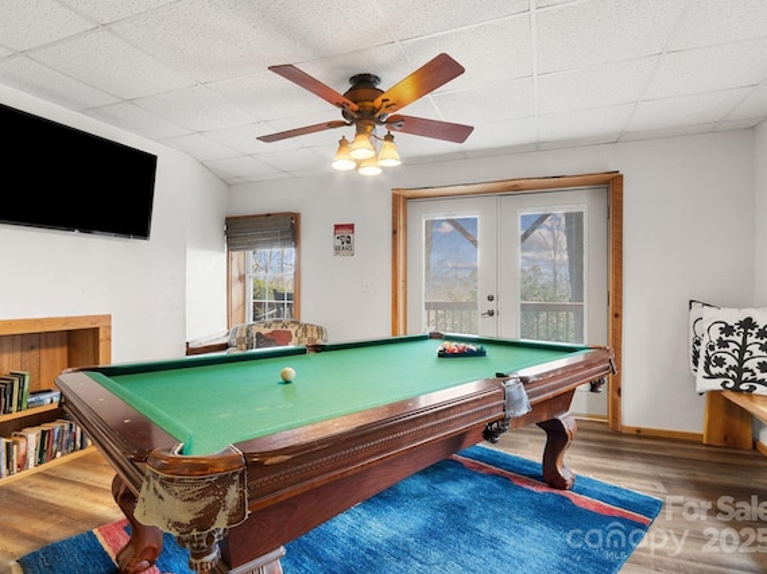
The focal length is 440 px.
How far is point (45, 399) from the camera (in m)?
2.908
